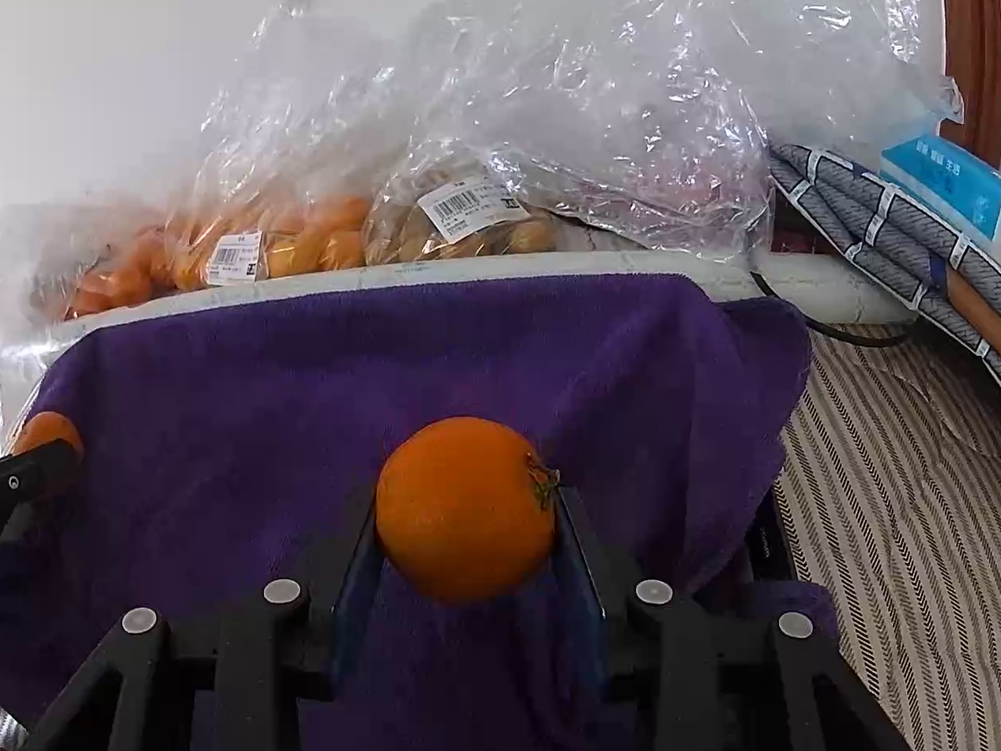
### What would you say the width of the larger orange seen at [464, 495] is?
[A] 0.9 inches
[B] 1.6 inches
B

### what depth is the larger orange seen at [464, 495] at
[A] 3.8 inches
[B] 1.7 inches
A

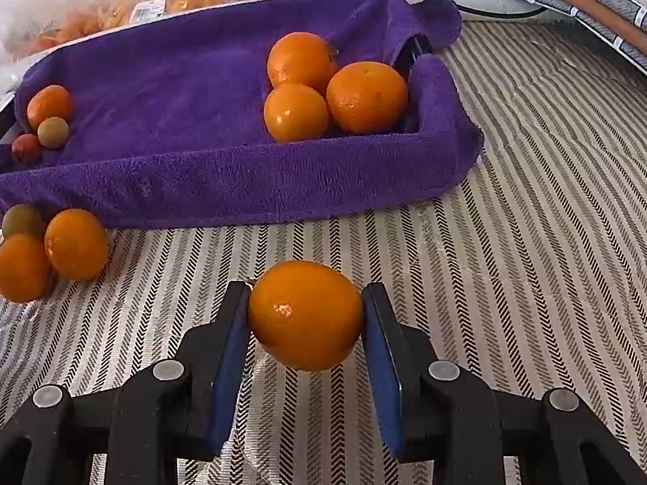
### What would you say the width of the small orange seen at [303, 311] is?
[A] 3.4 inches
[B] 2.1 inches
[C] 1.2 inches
C

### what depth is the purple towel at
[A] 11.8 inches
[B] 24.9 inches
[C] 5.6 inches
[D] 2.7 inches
A

